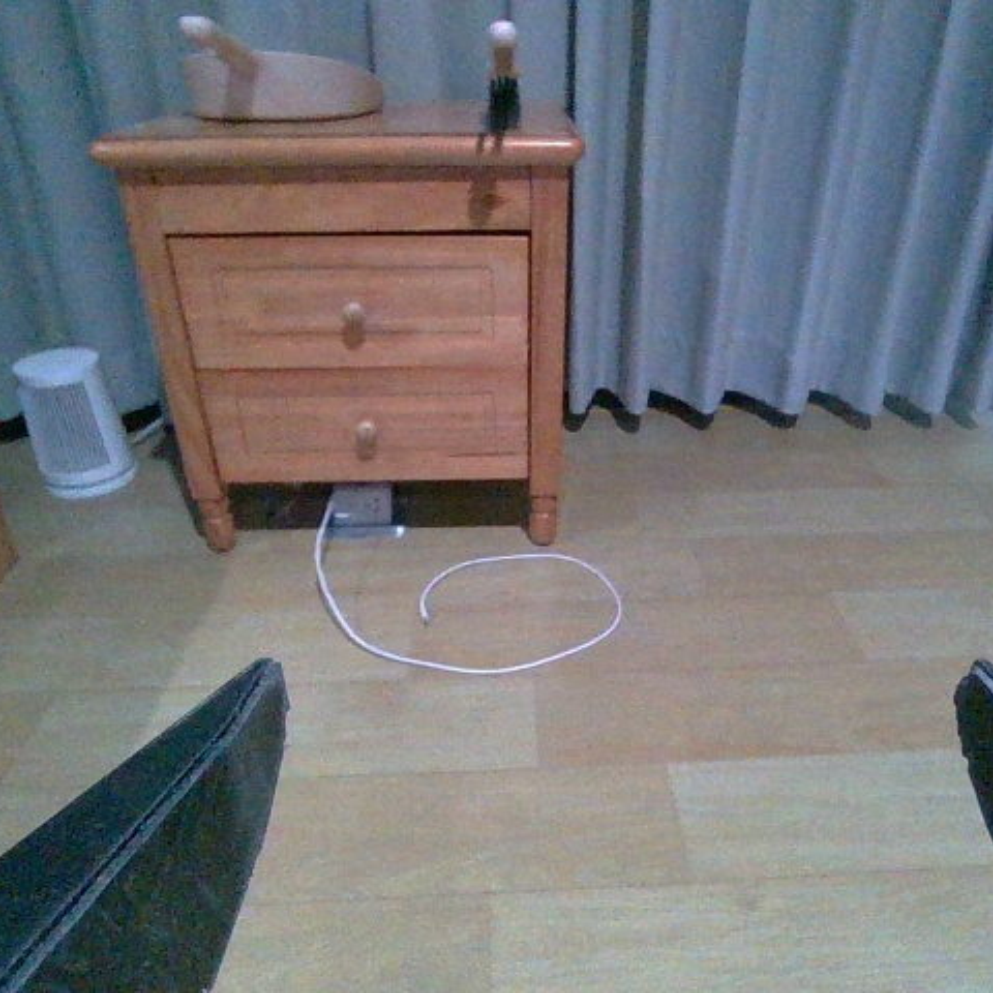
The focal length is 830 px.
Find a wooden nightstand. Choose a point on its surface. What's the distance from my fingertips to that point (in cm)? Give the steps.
Where the fingertips would meet: pixel (612, 692), depth ≈ 10.0 cm
Wooden nightstand: pixel (352, 280), depth ≈ 89.6 cm
Forward = object depth - fingertip depth = 89.6 - 10.0 = 79.6 cm
Right of the fingertips ≈ -22.1 cm
Down from the fingertips ≈ -27.0 cm
Straight-line distance = √(forward² + right² + down²) = √(79.6² + (-22.1)² + (-27.0)²) = 86.9 cm
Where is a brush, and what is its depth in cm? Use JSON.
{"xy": [503, 92], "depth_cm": 85.8}
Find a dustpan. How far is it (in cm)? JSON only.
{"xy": [238, 83], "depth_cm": 85.9}
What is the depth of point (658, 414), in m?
1.431
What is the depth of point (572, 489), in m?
1.225
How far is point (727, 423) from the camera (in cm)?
140.7
